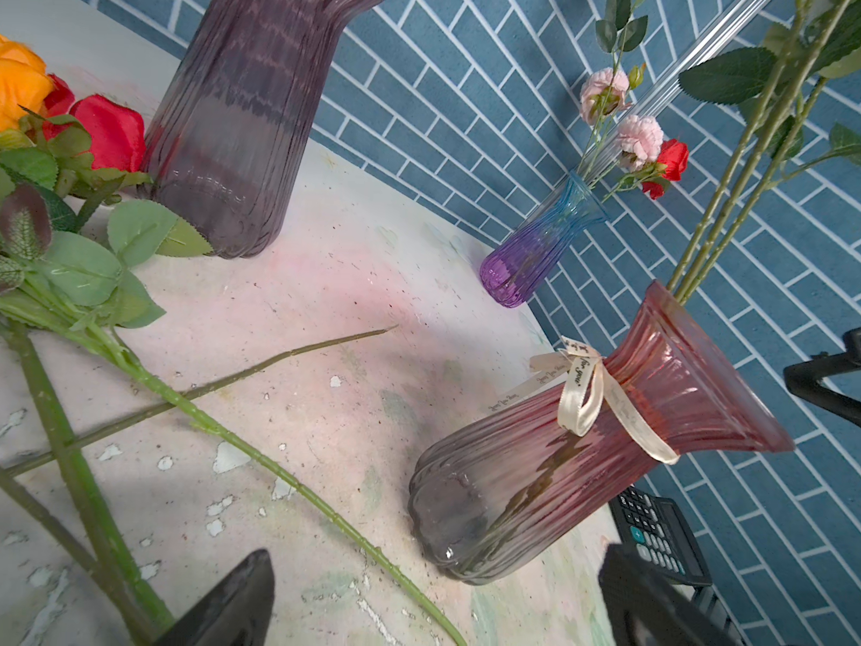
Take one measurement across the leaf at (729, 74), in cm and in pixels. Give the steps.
Actual size ≈ 2.8 cm
Edges: (720, 54), (742, 101)
Size in the image = √((742 − 720)² + (101 − 54)²) = 52 px
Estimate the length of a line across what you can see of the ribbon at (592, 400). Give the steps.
Actual size ≈ 3.9 cm
Edges: (582, 436), (603, 364)
Size in the image = √((603 − 582)² + (436 − 364)²) = 75 px
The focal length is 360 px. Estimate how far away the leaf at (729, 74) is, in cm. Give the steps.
Depth = focal length × actual size ÷ size in the image = 360 × 2.8 ÷ 52 = 19.4 cm
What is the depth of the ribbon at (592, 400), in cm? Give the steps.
Depth = focal length × actual size ÷ size in the image = 360 × 3.9 ÷ 75 = 18.7 cm
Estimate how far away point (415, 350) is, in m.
0.406
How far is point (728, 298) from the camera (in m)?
0.621
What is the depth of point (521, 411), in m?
0.229
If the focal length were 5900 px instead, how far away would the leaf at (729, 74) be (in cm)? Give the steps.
Depth = focal length × actual size ÷ size in the image = 5900 × 2.8 ÷ 52 = 317.7 cm
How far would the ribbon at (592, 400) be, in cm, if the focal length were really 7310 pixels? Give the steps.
Depth = focal length × actual size ÷ size in the image = 7310 × 3.9 ÷ 75 = 380.1 cm
